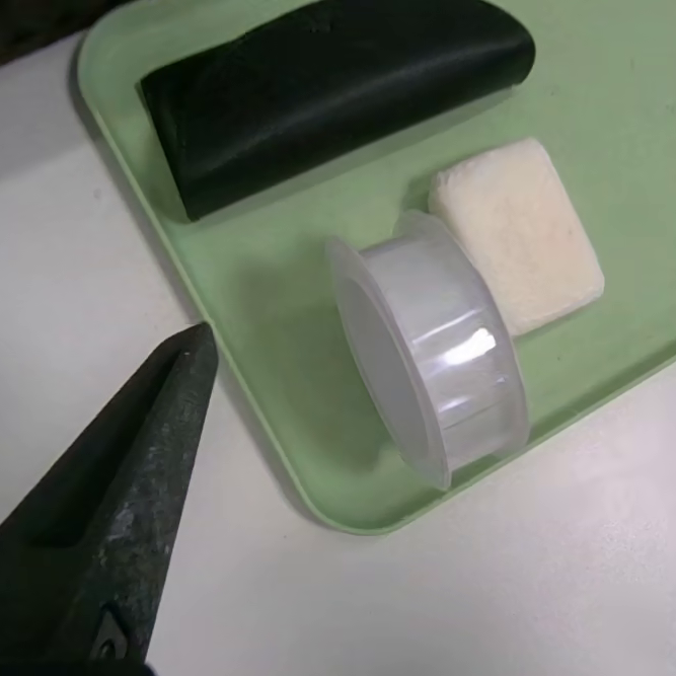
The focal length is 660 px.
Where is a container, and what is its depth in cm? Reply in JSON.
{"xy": [429, 346], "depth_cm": 21.4}
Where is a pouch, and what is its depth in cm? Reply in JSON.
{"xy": [326, 96], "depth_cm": 28.0}
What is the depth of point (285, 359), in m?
0.302
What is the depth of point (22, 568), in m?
0.070
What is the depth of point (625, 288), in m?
0.335
